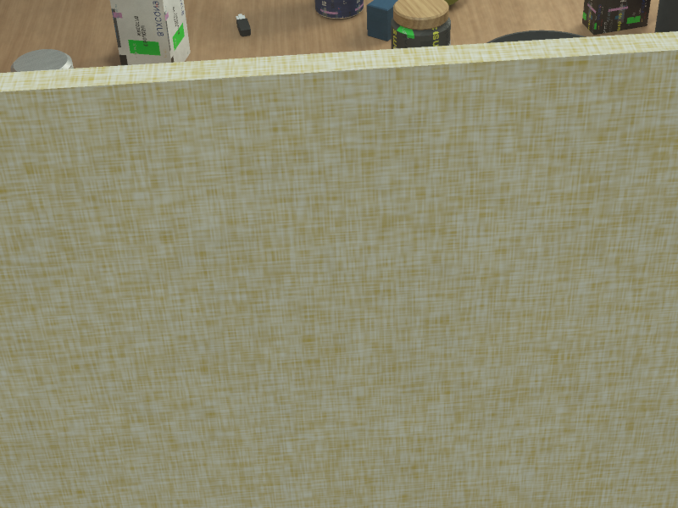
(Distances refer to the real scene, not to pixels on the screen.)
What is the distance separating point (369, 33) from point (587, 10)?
0.285 m

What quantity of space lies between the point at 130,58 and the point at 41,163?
866 millimetres

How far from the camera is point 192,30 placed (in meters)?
1.571

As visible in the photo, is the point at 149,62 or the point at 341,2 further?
the point at 341,2

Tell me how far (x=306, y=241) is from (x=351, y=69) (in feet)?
0.374

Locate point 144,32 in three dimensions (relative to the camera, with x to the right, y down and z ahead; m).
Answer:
(-0.240, -0.273, 1.440)

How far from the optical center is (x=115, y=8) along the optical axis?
4.684 ft

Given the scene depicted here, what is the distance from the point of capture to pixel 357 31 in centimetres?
155.2

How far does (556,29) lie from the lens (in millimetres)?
1537

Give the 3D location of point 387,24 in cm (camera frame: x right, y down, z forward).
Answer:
(6.3, -29.7, 151.0)

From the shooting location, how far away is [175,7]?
144.9cm

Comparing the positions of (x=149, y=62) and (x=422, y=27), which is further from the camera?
(x=149, y=62)

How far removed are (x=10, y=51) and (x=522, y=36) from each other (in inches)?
26.32

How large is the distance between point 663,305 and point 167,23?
877 millimetres

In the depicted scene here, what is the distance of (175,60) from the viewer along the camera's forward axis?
1469mm

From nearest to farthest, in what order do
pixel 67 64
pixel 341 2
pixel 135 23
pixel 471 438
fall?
pixel 471 438, pixel 67 64, pixel 135 23, pixel 341 2

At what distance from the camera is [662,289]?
2.338ft

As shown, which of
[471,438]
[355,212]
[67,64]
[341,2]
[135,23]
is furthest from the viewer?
[341,2]

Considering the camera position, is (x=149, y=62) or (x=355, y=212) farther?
(x=149, y=62)

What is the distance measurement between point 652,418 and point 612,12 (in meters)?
0.849

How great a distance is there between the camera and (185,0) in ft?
5.397

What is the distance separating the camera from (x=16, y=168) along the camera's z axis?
632mm

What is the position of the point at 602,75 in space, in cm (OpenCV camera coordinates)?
(13.9, -9.4, 61.8)
